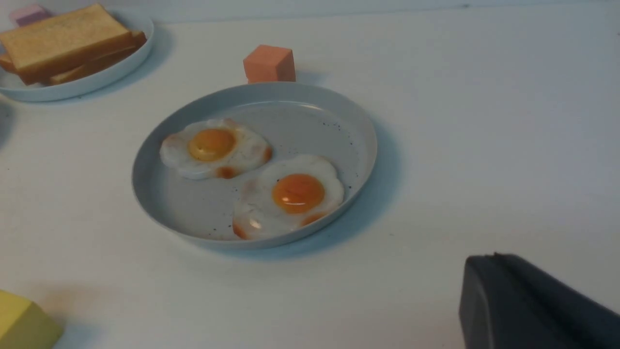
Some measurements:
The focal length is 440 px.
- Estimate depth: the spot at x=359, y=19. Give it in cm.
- 53.7 cm.
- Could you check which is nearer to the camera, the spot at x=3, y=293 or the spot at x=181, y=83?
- The spot at x=3, y=293.
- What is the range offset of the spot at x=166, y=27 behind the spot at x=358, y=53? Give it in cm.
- 8.9 cm.
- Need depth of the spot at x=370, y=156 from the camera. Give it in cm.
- 33.8 cm.
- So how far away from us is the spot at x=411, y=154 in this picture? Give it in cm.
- 35.0 cm.
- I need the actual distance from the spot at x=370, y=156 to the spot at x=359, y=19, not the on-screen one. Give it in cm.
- 26.7 cm.
